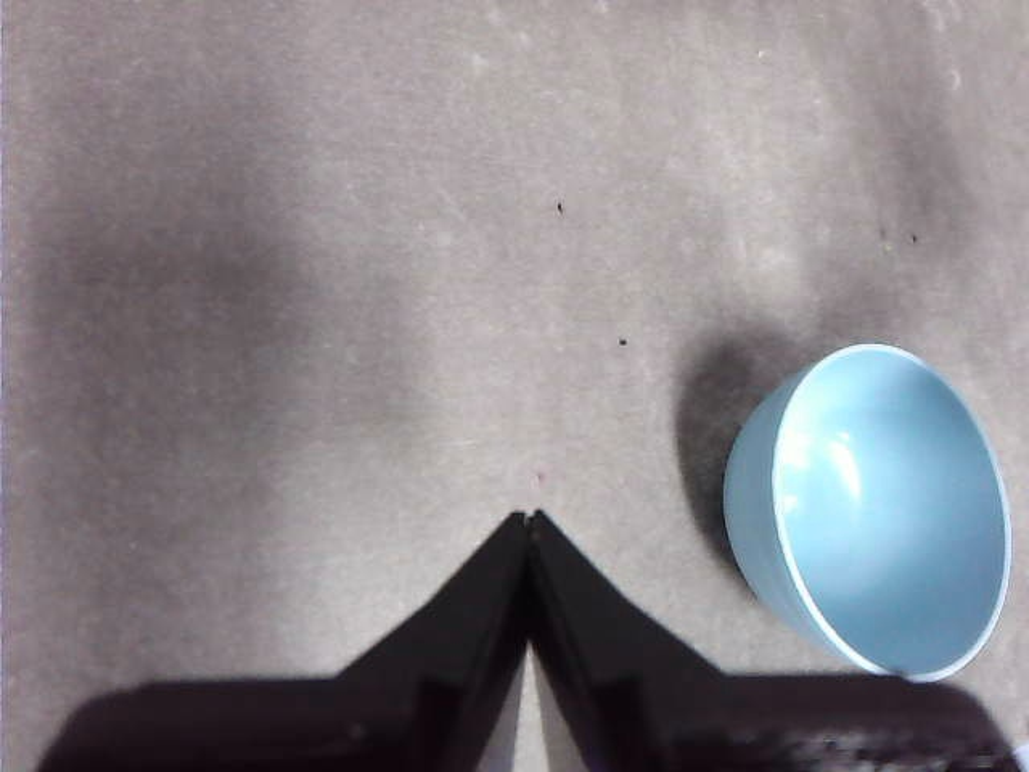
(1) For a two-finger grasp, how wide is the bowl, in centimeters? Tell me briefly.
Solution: Something like 11.4 cm.
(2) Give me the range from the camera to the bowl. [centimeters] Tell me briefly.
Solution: I'd say 31.7 cm.
